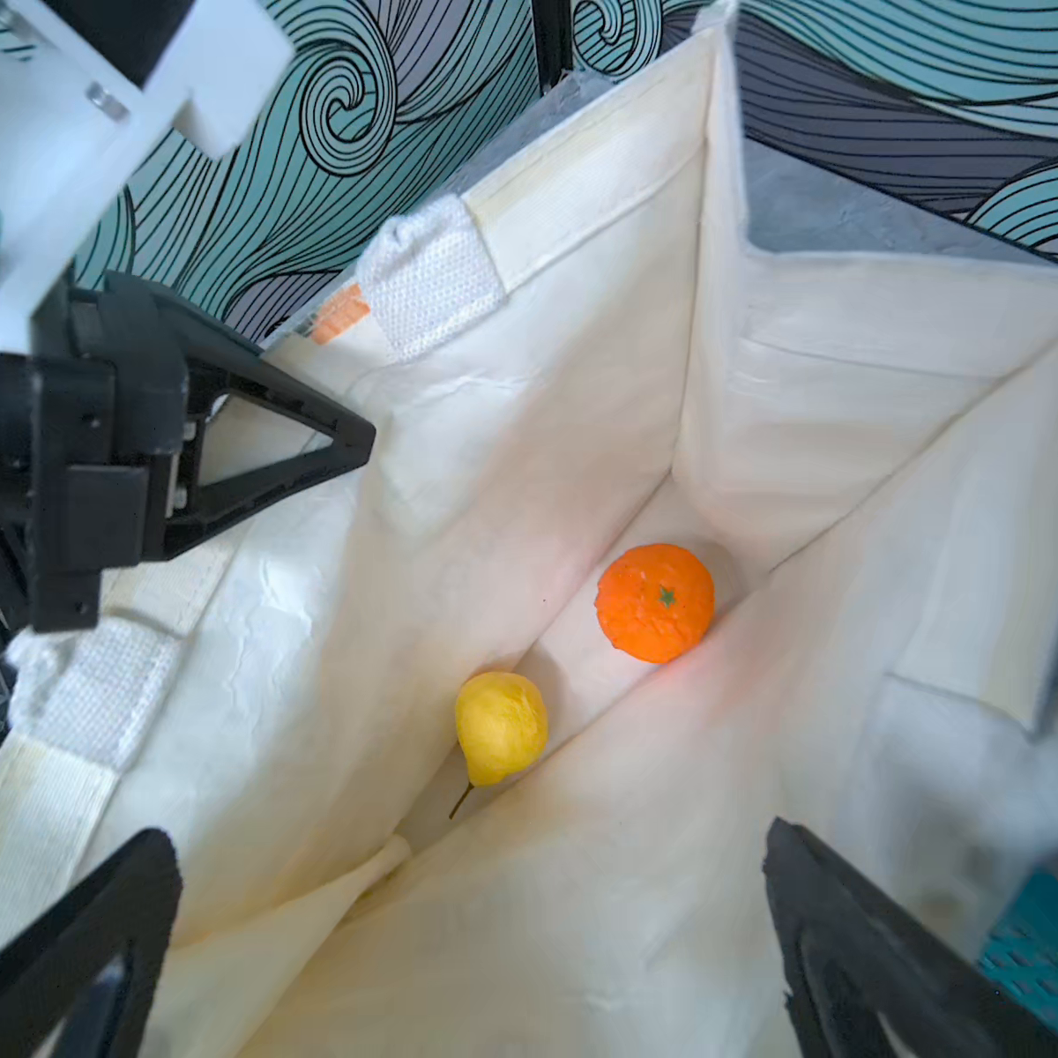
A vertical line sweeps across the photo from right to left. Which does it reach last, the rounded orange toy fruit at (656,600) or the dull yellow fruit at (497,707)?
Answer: the dull yellow fruit
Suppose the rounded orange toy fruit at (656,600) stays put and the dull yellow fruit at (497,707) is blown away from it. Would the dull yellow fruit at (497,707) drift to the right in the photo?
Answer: no
